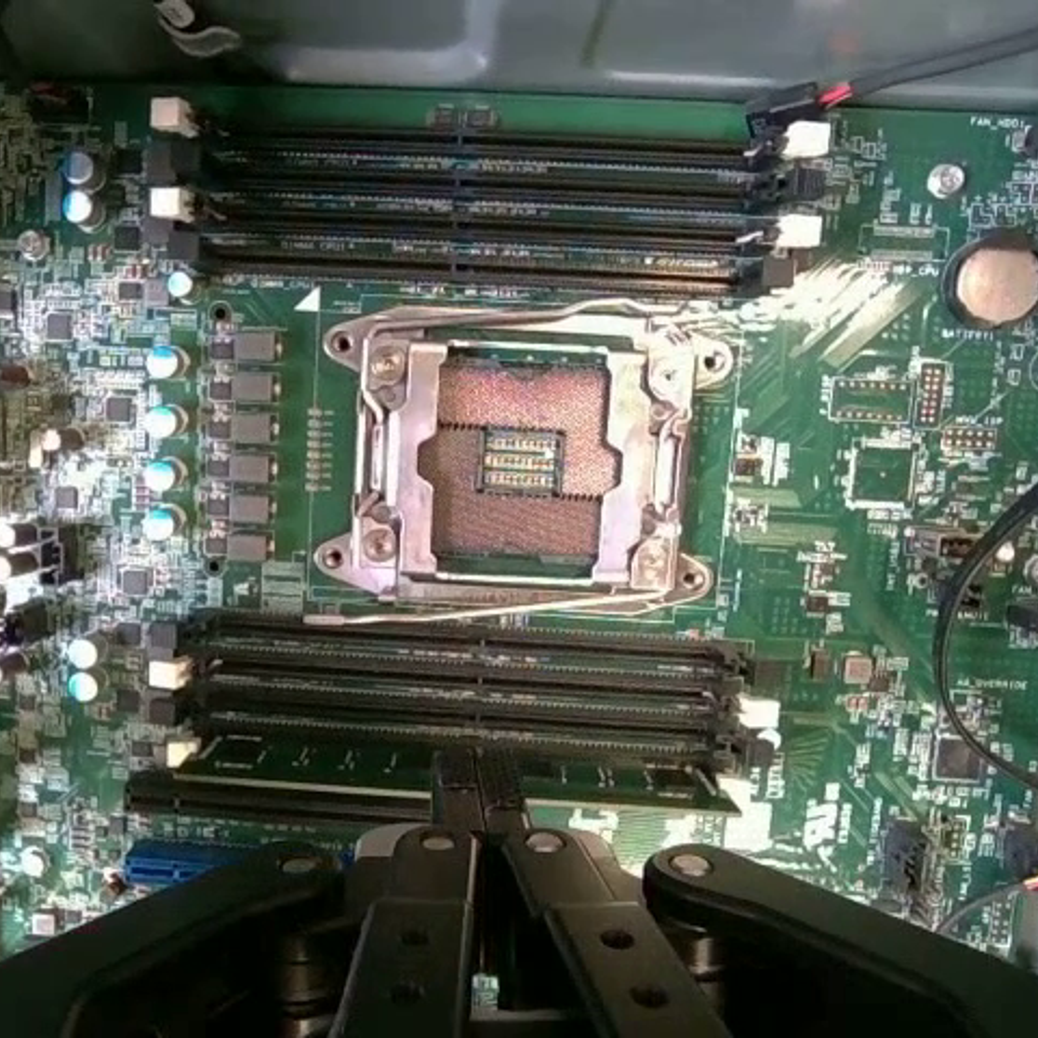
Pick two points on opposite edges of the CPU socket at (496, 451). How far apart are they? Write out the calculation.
Physical size ≈ 8.3 cm
Endpoints: (355, 446), (686, 460)
Size in the image = √((686 - 355)² + (460 - 446)²) = 331 px
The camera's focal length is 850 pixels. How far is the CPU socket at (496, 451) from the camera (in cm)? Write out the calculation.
Distance = focal length · physical size / size in the image = 850 · 8.3 / 331 = 21.3 cm
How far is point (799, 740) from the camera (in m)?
0.224
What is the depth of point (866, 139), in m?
0.204
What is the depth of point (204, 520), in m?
0.226
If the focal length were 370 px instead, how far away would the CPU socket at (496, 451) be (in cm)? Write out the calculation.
Distance = focal length · physical size / size in the image = 370 · 8.3 / 331 = 9.3 cm
